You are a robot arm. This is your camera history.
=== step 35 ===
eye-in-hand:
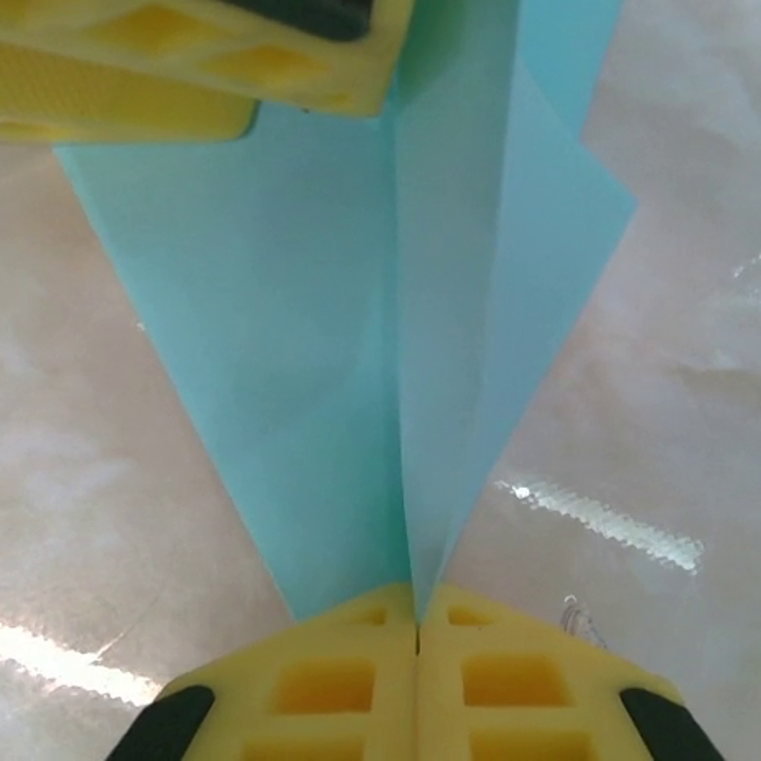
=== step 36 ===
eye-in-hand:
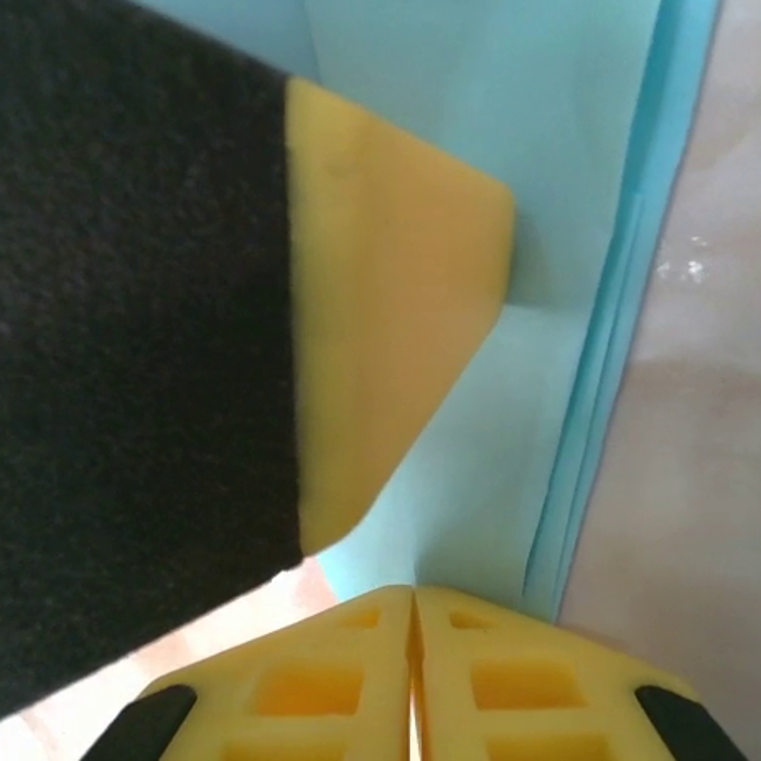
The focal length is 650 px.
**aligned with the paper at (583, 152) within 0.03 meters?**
Nope.

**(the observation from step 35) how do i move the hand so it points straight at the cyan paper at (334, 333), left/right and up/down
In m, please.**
left by 0.013 / up by 0.035

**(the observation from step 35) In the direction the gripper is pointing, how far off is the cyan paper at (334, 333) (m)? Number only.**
0.021

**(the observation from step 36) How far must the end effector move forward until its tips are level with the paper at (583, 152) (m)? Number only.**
0.005

